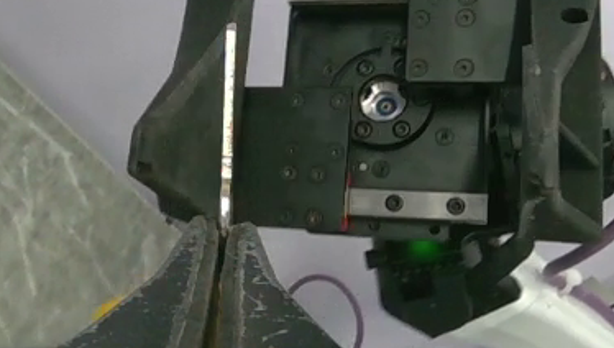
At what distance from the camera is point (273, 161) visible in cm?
24.3

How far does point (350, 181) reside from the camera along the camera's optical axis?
0.802ft

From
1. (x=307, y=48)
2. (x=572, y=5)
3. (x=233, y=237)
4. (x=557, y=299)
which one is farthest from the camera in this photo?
(x=557, y=299)

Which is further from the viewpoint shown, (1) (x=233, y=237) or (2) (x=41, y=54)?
(2) (x=41, y=54)

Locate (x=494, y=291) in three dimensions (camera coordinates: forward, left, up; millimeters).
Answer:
(366, -94, -59)

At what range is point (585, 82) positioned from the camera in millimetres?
213

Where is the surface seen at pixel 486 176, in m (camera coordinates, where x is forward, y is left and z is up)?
(0.240, -0.059, -0.001)

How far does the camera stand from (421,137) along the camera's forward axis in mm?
246

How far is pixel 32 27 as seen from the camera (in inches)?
30.50

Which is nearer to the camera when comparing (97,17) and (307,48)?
(307,48)

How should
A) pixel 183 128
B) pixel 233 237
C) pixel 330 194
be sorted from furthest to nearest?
pixel 330 194, pixel 183 128, pixel 233 237

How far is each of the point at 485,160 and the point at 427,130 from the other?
2.1 centimetres

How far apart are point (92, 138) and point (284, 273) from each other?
0.934 ft

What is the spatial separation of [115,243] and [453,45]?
58.1cm

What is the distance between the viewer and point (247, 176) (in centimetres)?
24.3

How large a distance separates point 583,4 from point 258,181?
4.53 inches

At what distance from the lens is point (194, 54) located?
20.9 cm

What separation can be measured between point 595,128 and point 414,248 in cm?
13.8

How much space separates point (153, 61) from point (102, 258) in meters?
0.218

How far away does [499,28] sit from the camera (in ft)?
0.783

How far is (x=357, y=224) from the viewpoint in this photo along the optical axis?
24.4 cm

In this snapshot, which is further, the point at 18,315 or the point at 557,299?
the point at 18,315

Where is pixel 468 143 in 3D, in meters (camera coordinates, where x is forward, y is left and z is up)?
(0.243, -0.054, 0.010)
